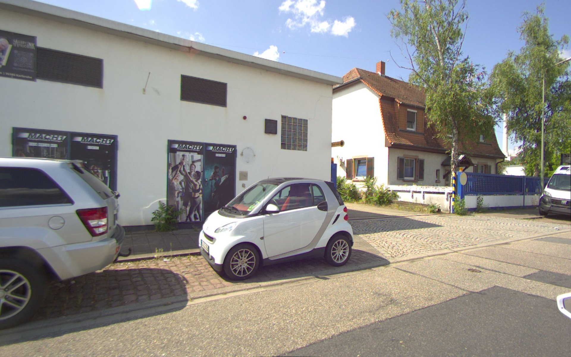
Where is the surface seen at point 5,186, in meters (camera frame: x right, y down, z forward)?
(-2.88, 0.06, 2.99)

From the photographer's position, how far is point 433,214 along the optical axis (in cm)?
1258

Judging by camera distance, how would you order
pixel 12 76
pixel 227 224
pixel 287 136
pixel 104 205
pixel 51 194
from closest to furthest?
pixel 51 194 → pixel 104 205 → pixel 227 224 → pixel 12 76 → pixel 287 136

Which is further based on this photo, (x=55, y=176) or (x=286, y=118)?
(x=286, y=118)

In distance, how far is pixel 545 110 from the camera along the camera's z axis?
1985 cm

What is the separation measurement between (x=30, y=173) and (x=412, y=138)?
1919 cm

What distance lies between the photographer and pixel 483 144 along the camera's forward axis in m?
23.6

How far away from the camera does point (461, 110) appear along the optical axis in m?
14.7

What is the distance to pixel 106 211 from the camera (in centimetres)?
363

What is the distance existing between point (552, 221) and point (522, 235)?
14.7 feet

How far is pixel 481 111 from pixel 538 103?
6725mm

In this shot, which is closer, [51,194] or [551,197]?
[51,194]

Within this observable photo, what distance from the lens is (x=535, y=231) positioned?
9.23 m

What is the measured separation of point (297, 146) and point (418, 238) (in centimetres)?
437

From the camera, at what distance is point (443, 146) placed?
65.8 ft

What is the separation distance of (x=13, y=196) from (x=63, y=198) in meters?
0.42

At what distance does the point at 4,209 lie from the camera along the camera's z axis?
2.96 meters

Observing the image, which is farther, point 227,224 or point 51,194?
point 227,224

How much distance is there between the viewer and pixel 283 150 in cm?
913

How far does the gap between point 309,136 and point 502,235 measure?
20.6 ft

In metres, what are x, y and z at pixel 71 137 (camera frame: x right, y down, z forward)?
(-4.73, -0.90, 6.40)

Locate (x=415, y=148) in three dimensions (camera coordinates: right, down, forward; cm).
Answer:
(853, -204, 1947)

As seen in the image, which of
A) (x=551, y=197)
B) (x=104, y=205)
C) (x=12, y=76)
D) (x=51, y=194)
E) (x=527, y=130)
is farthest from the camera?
(x=527, y=130)
